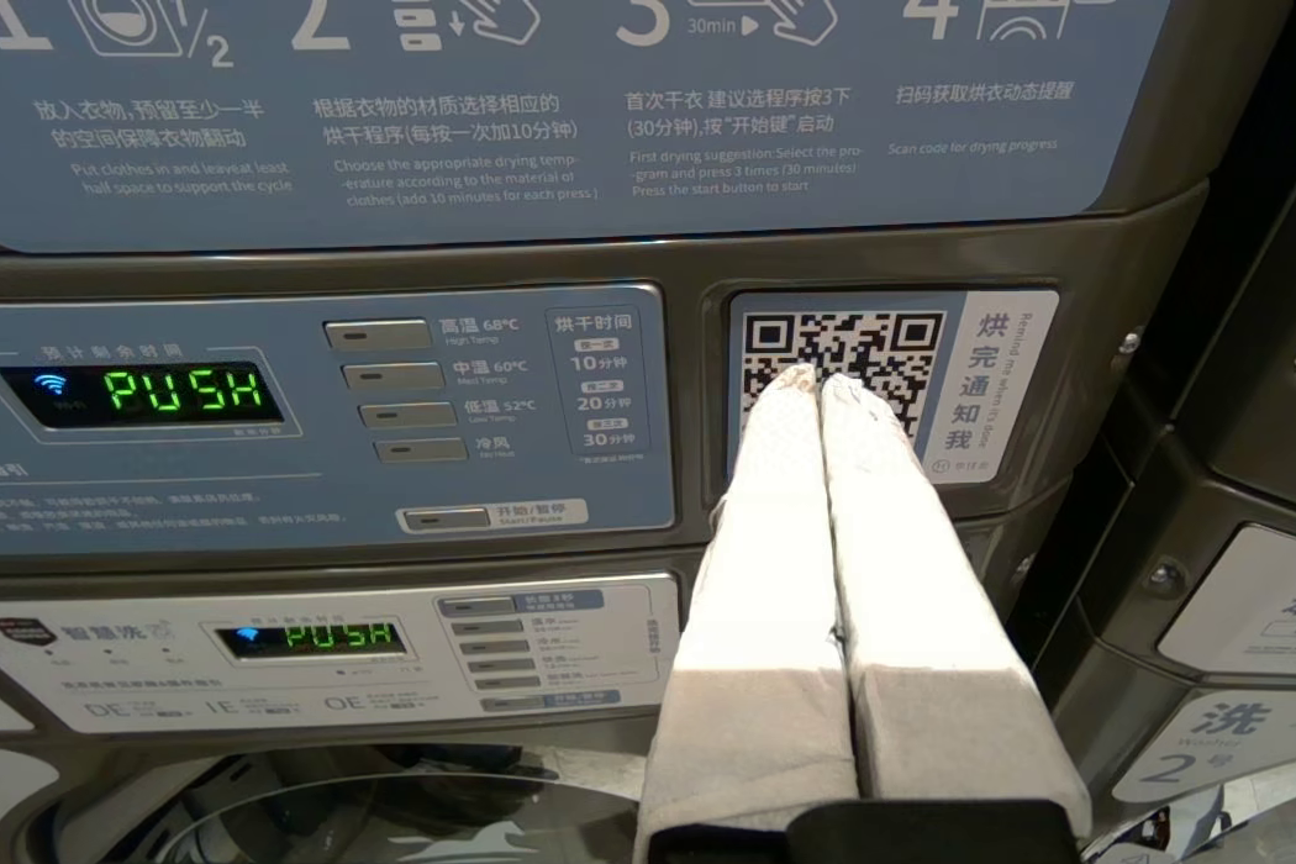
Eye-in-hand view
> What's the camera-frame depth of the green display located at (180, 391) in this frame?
0.233 m.
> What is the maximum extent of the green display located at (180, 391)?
0.070 m.
